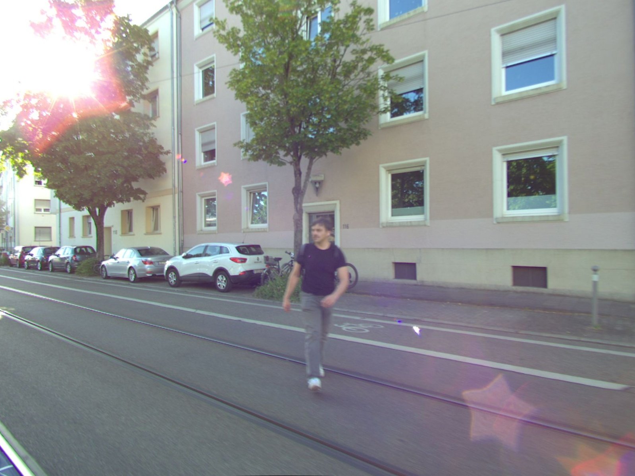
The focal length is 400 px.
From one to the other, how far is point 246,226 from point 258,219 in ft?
1.98

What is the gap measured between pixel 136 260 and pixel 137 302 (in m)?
6.07

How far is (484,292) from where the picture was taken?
1110 cm

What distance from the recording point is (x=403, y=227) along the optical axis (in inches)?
495

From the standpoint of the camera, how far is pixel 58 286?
15682mm

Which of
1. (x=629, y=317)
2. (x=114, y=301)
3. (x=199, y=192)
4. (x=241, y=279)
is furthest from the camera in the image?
(x=199, y=192)

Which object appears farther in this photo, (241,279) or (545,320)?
(241,279)

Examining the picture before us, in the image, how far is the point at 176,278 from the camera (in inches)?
543

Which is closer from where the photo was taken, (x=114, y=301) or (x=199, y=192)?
(x=114, y=301)

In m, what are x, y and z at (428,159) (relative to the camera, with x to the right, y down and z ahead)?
(3.27, -2.29, 12.11)

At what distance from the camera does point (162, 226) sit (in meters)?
20.9

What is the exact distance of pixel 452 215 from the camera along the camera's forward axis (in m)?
11.7

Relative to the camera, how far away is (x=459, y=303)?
978 centimetres

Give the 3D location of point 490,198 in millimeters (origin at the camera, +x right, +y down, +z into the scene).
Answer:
(4630, -1043, 11092)

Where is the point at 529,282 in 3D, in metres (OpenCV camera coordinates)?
(5.42, 1.11, 10.66)

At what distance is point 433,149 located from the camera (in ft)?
39.6

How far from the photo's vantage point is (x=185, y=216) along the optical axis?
779 inches

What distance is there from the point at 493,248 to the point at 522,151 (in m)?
2.53

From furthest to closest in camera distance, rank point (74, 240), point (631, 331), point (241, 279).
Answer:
point (74, 240), point (241, 279), point (631, 331)

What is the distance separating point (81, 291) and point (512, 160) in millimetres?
14297

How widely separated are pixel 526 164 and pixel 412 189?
7134mm

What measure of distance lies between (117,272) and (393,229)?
11.9 m
